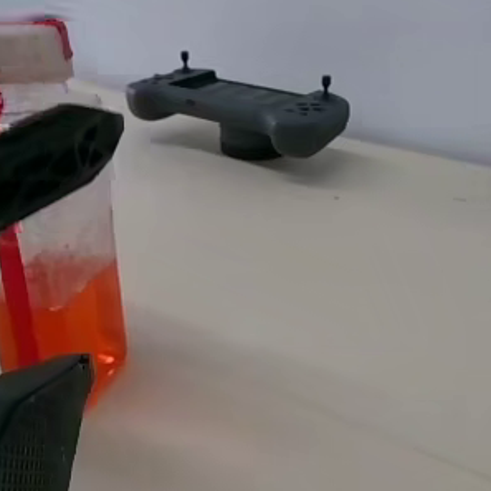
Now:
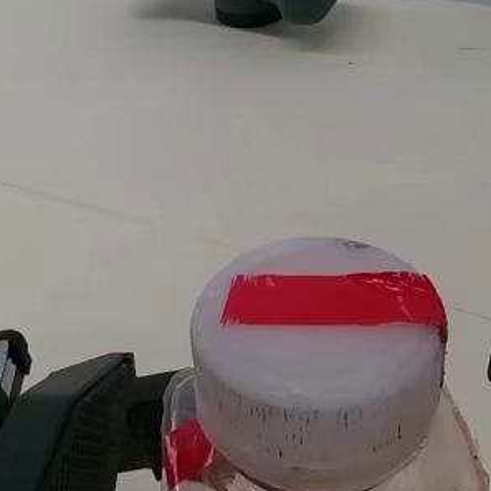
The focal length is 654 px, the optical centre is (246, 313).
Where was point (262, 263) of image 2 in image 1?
moved
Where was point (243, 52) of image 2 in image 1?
[236, 178]
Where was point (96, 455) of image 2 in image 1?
on the gripper
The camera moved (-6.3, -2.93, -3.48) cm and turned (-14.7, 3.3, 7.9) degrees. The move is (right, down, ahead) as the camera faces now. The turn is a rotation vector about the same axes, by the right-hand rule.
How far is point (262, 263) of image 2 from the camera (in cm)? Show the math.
Same point in image 1: it moved, so can't triangulate
Depth: about 10.5 cm
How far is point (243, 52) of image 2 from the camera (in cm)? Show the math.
Same point in image 1: (236, 178)
Lens distortion: small
Without the rotation = (236, 178) rotated by (14.7, -3.3, -7.9) degrees = (163, -6)
Parallax in x = 163 - 243 = -80 px
Pixels from centre = 163 - 246 = -83 px
Depth = (focal length * move right - pixels from centre * move ahead) / parallax = (654 * (-6.3) - (-83) * (-3.48)) / (-80) = (-4120.2 - 288.84) / (-80) = -4409.04 / (-80) = 55.1 cm
